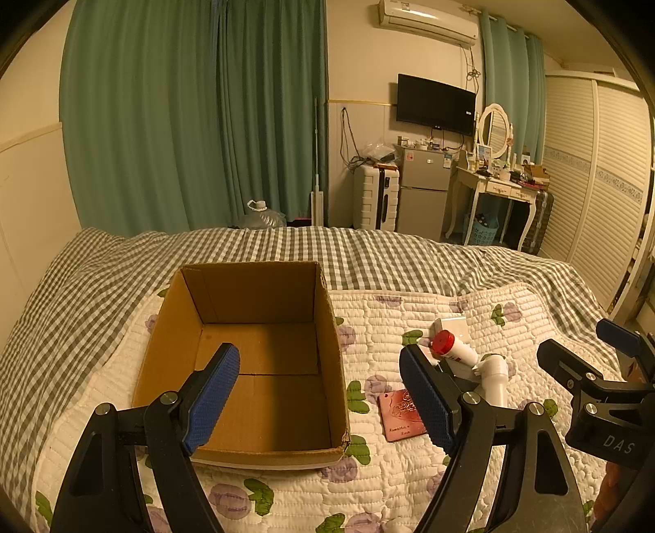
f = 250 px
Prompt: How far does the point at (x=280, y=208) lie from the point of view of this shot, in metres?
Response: The point at (x=280, y=208) sits 2.234 metres from the camera.

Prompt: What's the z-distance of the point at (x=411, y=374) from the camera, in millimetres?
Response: From where the picture was taken, the point at (x=411, y=374) is about 92 millimetres away.

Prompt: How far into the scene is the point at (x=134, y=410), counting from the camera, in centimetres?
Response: The point at (x=134, y=410) is at a depth of 6.4 centimetres.

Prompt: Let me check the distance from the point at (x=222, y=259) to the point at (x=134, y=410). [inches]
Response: In the real scene, the point at (x=222, y=259) and the point at (x=134, y=410) are separated by 17.7 inches, point to point.

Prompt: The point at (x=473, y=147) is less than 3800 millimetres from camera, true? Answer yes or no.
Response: yes

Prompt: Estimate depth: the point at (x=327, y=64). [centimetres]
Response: The point at (x=327, y=64) sits 145.4 centimetres from the camera.

